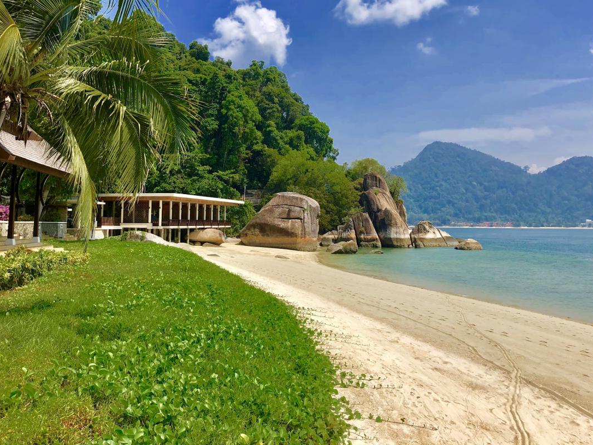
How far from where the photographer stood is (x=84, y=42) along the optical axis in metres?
6.89

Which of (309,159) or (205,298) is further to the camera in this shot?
(309,159)

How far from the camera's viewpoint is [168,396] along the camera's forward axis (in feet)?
12.3

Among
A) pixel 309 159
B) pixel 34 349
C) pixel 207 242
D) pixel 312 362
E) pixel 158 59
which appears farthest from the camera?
pixel 309 159

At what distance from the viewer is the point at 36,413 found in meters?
3.17

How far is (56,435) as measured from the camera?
119 inches

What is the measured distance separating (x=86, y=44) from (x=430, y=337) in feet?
30.4

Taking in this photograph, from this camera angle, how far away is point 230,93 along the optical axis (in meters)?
53.4

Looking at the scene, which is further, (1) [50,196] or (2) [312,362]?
(1) [50,196]

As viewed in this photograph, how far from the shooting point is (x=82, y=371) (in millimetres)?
4008

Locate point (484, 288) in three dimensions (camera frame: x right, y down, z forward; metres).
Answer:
(9.13, 3.23, 18.54)

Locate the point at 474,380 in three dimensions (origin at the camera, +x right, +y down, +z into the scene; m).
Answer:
(2.93, 2.61, 6.29)

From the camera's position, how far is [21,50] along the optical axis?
195 inches

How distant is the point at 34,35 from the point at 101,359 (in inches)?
215

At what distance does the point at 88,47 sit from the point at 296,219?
28.0m

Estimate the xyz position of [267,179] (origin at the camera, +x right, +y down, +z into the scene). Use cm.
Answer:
(-447, -650, 5910)

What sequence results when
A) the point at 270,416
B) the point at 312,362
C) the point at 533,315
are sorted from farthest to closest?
the point at 533,315 > the point at 312,362 > the point at 270,416

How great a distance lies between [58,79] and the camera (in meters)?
5.82

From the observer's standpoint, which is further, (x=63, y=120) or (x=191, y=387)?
(x=63, y=120)

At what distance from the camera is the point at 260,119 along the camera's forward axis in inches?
2379

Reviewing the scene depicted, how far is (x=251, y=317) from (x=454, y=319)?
6549mm

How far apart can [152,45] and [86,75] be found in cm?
131

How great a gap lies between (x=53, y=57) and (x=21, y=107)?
112 centimetres
